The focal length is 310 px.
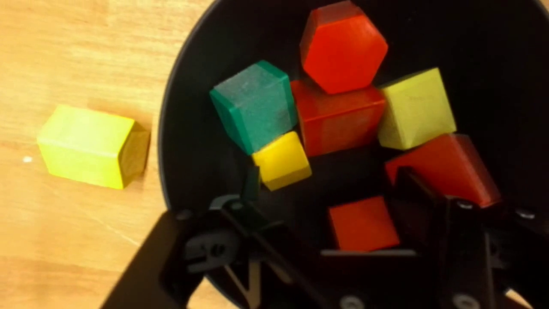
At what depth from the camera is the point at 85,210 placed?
204 mm

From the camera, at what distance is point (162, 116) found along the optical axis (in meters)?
0.126

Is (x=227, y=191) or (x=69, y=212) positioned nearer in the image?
(x=227, y=191)

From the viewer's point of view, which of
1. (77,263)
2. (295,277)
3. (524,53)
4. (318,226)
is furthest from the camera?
(77,263)

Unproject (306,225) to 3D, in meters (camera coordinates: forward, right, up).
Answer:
(0.189, 0.018, -0.041)

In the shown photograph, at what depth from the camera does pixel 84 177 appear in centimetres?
16.9

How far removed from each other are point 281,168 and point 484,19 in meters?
0.117

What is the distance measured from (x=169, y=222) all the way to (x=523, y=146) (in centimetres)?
15.9

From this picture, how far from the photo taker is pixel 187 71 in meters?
0.131

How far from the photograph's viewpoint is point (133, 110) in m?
0.192

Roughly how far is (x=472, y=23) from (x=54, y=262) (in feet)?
0.915

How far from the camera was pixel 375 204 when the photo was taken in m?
0.175

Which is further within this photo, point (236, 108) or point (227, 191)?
point (227, 191)

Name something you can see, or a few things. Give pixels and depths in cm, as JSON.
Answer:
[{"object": "green block", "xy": [257, 107], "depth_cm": 15.0}, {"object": "small yellow block", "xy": [283, 161], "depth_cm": 17.3}, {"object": "pale yellow block", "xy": [416, 109], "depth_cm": 15.4}, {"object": "red block", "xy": [450, 167], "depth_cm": 14.7}]

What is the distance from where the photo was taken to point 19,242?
0.208 meters

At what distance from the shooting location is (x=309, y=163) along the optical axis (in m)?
0.191

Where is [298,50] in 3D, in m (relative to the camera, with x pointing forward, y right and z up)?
(0.174, 0.012, 0.059)

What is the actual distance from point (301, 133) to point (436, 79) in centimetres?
7.4
